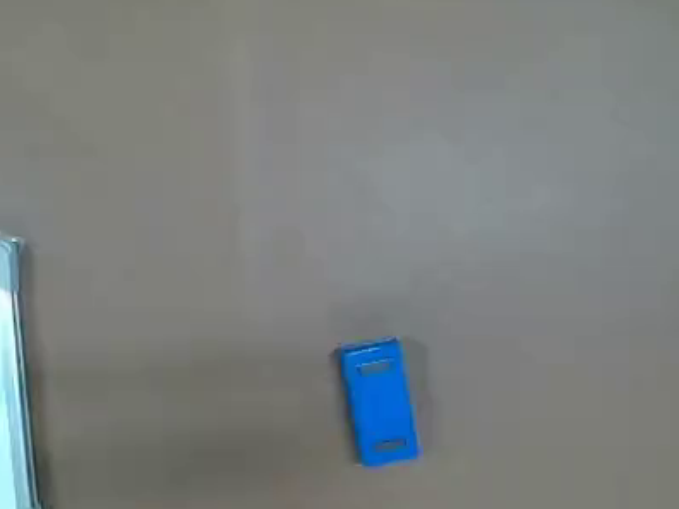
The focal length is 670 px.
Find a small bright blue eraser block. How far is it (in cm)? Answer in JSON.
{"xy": [374, 374], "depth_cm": 58.6}
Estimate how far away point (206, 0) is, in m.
0.58
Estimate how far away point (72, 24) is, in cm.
58.3
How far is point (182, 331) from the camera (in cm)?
61.5
